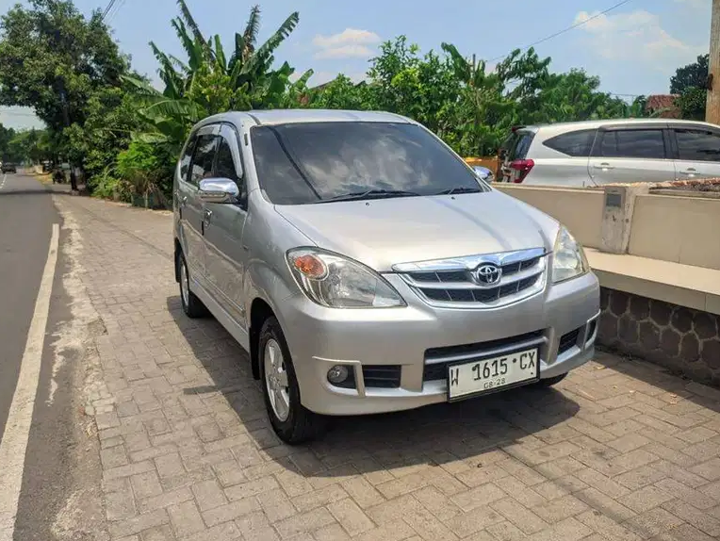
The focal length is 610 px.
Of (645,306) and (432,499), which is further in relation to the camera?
(645,306)

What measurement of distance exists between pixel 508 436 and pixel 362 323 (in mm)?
1269

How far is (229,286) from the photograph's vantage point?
4.30m

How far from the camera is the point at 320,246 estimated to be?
315 cm

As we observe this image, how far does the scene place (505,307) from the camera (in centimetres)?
312

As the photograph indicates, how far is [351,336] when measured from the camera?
2.96 meters

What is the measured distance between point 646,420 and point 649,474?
26.5 inches

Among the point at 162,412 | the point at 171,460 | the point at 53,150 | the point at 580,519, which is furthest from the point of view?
the point at 53,150

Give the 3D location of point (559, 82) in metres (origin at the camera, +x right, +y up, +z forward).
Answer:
(7.34, 6.93, 22.72)

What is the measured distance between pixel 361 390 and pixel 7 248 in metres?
11.4

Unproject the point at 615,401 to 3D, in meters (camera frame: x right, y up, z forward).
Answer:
(1.66, -0.85, 4.05)

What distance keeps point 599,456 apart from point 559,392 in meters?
0.87

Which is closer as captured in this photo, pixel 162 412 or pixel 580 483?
pixel 580 483

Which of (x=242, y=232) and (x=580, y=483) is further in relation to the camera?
(x=242, y=232)

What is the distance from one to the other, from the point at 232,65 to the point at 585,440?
16367mm

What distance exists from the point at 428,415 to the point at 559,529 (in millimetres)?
1243

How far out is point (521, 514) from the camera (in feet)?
9.35

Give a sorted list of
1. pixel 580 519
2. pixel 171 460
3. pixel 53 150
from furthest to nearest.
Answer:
pixel 53 150 → pixel 171 460 → pixel 580 519

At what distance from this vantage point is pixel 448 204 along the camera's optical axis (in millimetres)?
3752

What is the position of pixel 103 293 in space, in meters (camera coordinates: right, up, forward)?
(-3.23, -0.29, 7.66)

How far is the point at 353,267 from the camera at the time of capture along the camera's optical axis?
3.06 metres

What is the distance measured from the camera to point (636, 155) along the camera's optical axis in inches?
319

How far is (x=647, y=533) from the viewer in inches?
106
